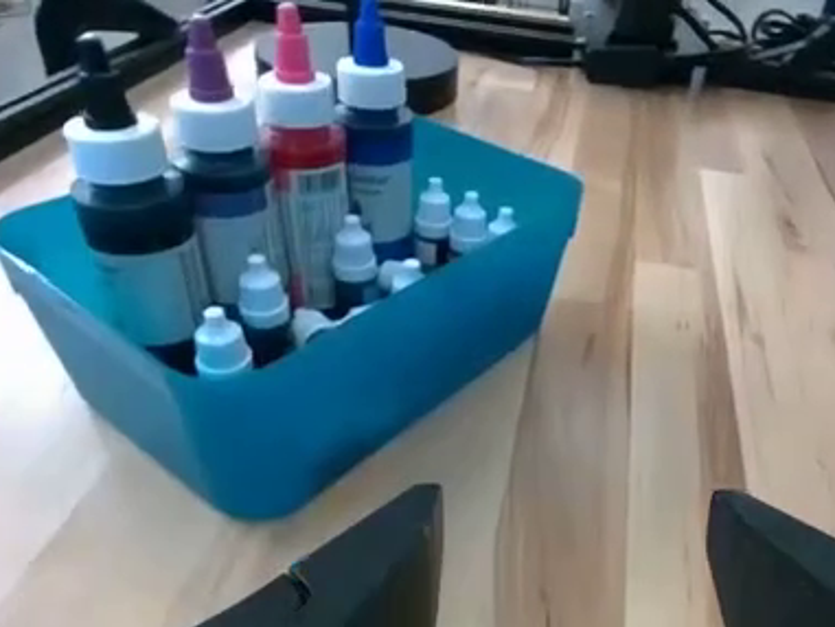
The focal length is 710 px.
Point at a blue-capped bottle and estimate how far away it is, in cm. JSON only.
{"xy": [375, 117], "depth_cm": 29.3}
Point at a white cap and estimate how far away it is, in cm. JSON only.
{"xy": [264, 303], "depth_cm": 26.2}
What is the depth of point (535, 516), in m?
0.241
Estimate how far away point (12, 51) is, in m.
2.972
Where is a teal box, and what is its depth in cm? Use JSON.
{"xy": [259, 437], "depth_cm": 20.4}
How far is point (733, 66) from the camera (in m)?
0.634
